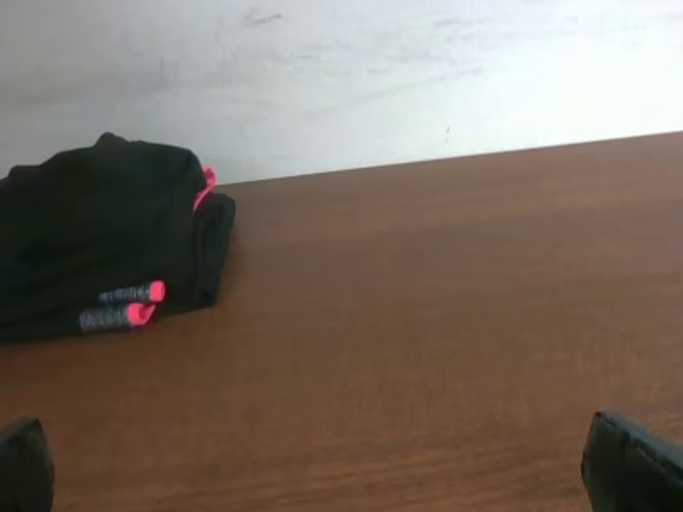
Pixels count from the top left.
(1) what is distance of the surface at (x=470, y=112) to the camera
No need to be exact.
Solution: Depth: 60 cm.
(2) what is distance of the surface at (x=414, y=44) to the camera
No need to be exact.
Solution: Depth: 56 cm.
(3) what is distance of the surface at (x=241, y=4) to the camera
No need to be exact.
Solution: Depth: 53 cm.
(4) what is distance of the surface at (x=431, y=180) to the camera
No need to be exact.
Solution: Depth: 58 cm.
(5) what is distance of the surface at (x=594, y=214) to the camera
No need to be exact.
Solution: Depth: 49 cm.
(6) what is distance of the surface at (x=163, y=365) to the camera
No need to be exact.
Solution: Depth: 37 cm.
